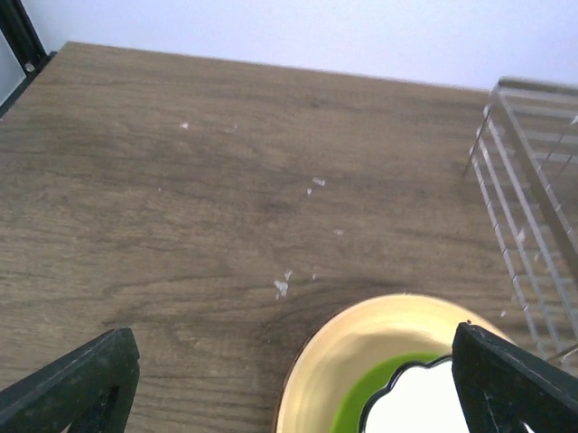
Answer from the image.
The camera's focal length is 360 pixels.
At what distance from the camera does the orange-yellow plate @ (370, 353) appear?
The camera is 0.255 metres from the orange-yellow plate @ (370, 353).
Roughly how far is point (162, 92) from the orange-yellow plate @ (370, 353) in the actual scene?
About 0.420 metres, straight-line.
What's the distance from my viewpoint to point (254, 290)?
I'd estimate 0.320 metres.
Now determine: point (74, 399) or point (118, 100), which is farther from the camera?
My answer is point (118, 100).
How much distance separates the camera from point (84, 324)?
I'd say 0.287 metres.
